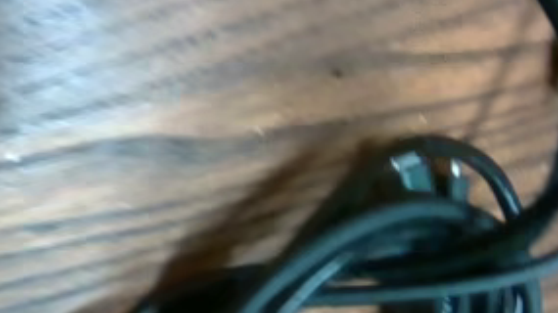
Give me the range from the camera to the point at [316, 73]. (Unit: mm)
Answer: 152 mm.
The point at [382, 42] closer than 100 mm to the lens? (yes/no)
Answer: No.
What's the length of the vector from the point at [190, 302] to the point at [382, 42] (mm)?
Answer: 75 mm.
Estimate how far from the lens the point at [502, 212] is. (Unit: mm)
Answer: 174 mm.
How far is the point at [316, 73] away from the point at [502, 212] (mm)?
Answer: 62 mm.
